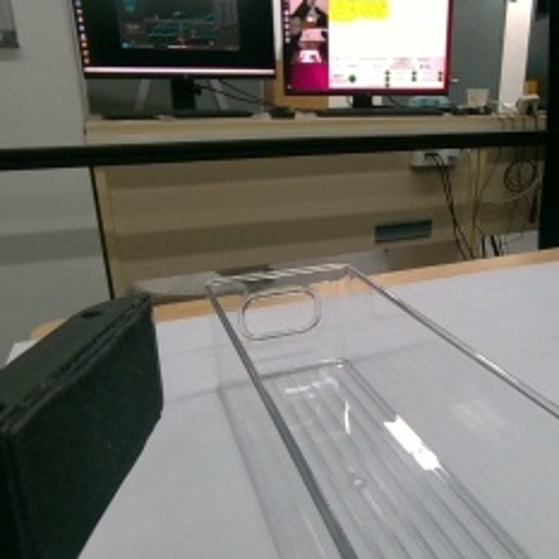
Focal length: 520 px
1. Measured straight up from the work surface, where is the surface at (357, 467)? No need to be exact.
0 centimeters.
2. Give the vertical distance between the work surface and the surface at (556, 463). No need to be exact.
5 centimeters.
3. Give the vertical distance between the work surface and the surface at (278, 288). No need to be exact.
6 centimeters.
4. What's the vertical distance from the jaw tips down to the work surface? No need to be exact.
14 centimeters.
